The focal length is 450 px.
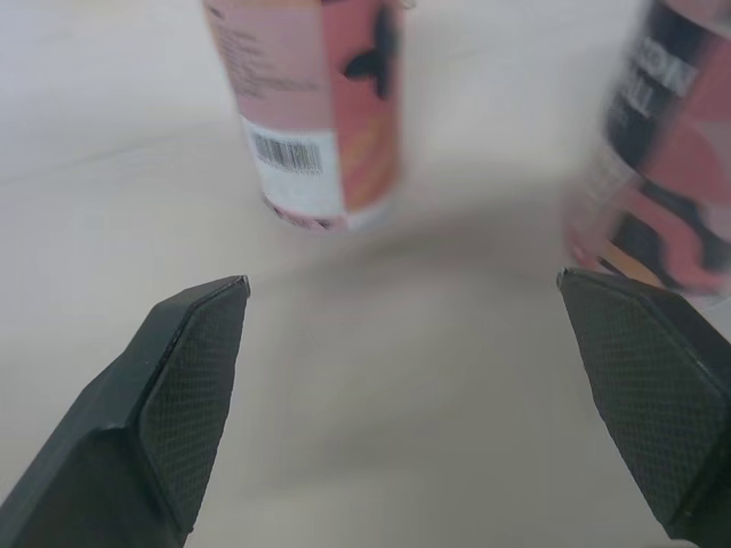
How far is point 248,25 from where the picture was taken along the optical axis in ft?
0.431

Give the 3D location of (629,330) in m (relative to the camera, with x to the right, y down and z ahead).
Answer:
(0.044, 0.010, 0.076)

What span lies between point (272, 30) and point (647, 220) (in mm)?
126

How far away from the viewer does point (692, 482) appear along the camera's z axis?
0.205 ft

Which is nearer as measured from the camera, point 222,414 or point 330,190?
point 222,414

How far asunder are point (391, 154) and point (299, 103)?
4.8cm

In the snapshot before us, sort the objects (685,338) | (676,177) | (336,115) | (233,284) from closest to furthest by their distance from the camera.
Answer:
(685,338)
(233,284)
(676,177)
(336,115)

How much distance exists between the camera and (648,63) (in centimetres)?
11.6

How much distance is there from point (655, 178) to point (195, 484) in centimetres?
13.6

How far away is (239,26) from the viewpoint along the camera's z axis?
0.132m

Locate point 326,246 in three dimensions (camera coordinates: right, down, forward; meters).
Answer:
(-0.019, -0.012, 0.198)

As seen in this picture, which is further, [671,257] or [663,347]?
[671,257]

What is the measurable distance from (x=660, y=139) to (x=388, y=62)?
0.088m

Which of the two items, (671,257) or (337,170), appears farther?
(337,170)

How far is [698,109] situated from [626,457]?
0.280 ft

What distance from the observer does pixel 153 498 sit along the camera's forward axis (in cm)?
6.1

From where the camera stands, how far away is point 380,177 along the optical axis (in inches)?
7.47

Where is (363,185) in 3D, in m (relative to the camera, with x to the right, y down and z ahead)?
(-0.002, -0.036, 0.187)

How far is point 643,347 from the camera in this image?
7.3cm

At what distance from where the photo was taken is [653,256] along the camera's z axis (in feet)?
0.464

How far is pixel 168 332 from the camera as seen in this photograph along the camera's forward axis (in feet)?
0.224

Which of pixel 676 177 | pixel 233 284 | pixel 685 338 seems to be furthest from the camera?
pixel 676 177
